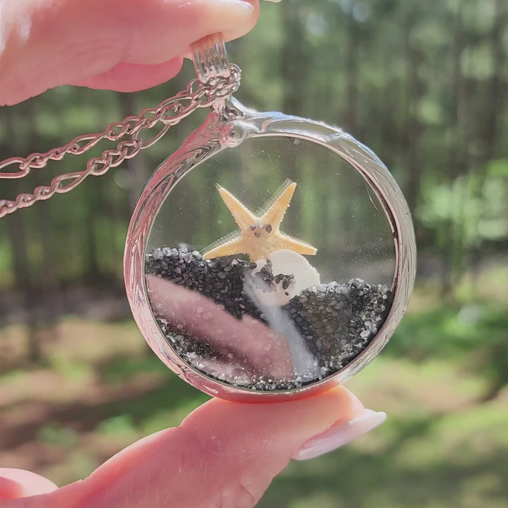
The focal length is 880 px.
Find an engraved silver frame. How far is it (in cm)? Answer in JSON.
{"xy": [230, 137], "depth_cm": 11.9}
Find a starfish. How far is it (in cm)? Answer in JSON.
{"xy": [258, 229], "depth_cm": 12.2}
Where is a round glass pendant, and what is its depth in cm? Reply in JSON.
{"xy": [268, 252], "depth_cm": 12.2}
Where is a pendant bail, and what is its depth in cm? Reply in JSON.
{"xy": [210, 57], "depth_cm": 12.0}
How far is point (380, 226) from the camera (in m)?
0.124
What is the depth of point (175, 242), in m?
0.122
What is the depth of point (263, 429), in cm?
12.9
